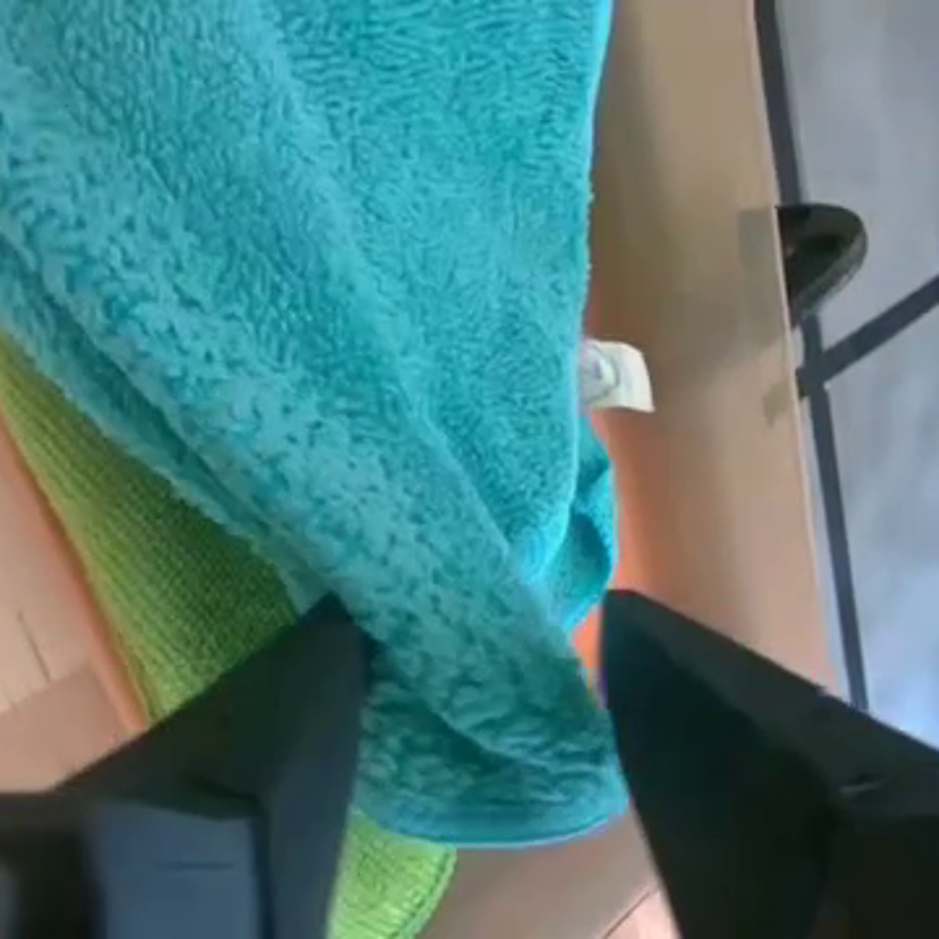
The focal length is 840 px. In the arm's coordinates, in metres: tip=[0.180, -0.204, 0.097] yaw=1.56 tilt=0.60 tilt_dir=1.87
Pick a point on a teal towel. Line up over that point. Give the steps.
Teal towel: at (462, 663)
Going straight down, the gripper lands at: (485, 617)
Error right in the picture ≈ -0.011 m
Error up in the picture ≈ 0.000 m
Picture right, in the arm's axes = (cos(yaw), sin(yaw)) = (cos(1.56), sin(1.56)) = (0.011, 1.000)
Picture up, in the arm's axes = (-sin(yaw), cos(yaw)) = (-1.000, 0.011)
Move = error right * picture right + error up * picture up = -0.011 * (0.011, 1.000) + 0.000 * (-1.000, 0.011) = (0.000, -0.011) m
New position = tip + move = (0.180, -0.204) + (0.000, -0.011) = (0.180, -0.215) m
Length of the move = sqrt(0.000^2 + (-0.011)^2) = 0.011 m
Lined up to begin with (within 0.02 m)? 0.011 < 0.02, so yes
